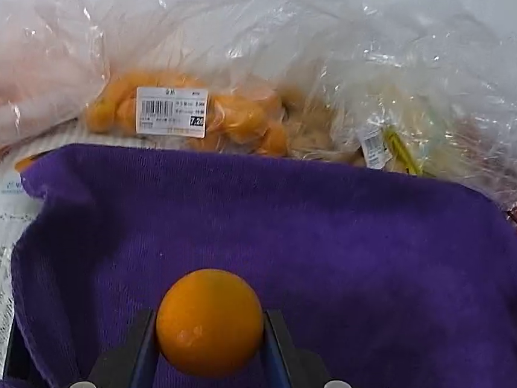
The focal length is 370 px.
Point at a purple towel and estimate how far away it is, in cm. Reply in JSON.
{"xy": [406, 280], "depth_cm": 21.6}
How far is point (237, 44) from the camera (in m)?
0.222
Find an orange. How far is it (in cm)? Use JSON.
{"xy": [209, 318], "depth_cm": 9.9}
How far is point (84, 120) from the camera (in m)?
0.281
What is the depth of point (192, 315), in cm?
10.0
